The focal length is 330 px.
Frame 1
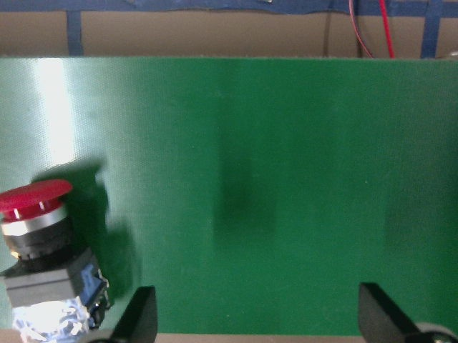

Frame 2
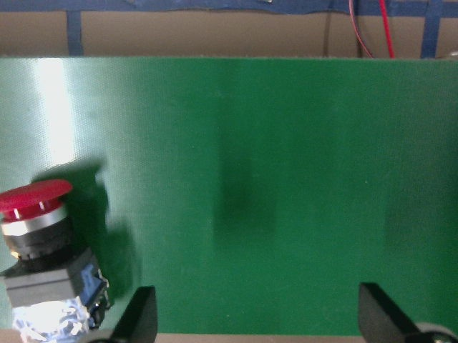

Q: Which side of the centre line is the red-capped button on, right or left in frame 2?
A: left
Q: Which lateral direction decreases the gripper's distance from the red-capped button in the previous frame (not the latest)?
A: left
